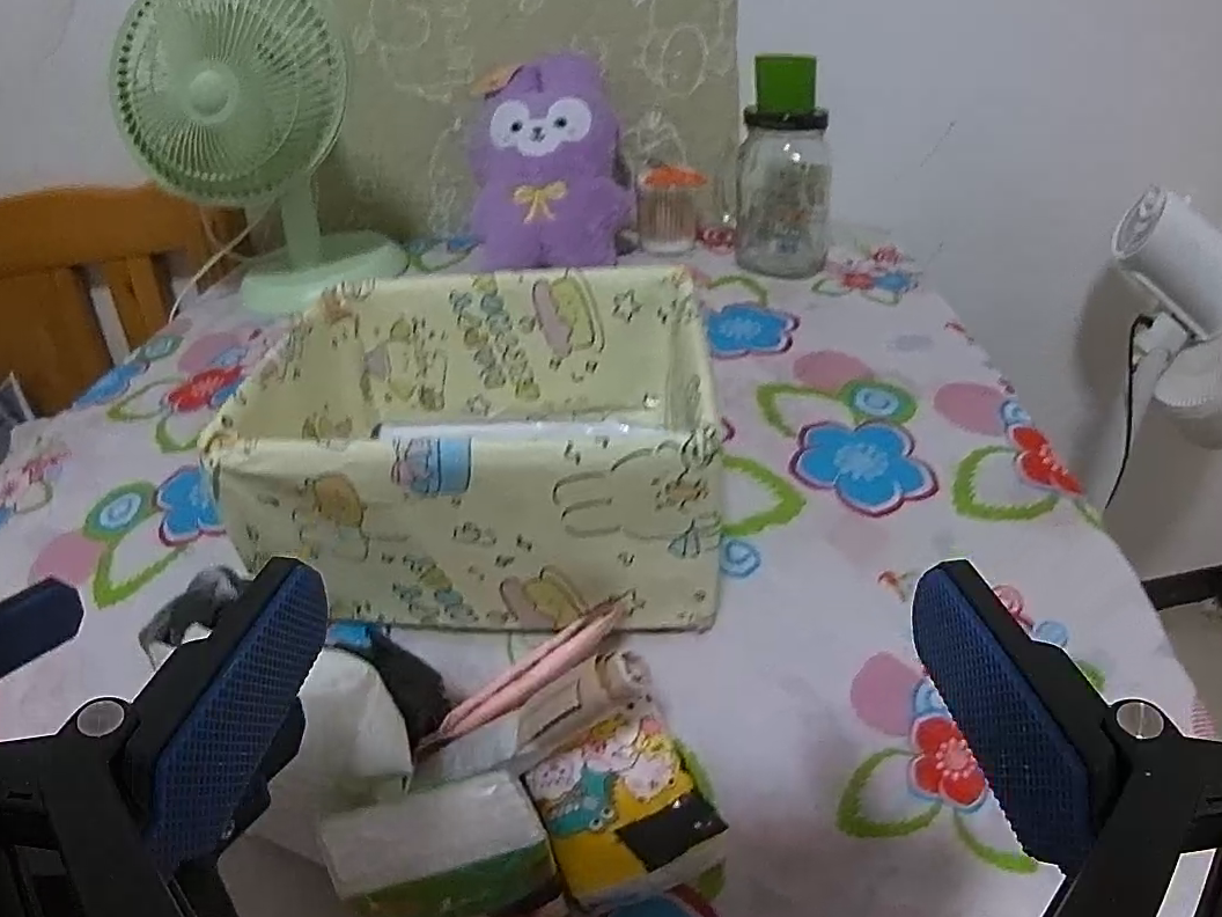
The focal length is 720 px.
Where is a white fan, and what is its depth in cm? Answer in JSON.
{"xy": [1212, 293], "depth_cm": 51.9}
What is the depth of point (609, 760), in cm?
20.0
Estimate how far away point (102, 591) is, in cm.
28.7
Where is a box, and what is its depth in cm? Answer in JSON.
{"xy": [479, 449], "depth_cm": 22.9}
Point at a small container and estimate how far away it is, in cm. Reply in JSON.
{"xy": [781, 230], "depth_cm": 57.4}
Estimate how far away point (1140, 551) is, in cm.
94.3
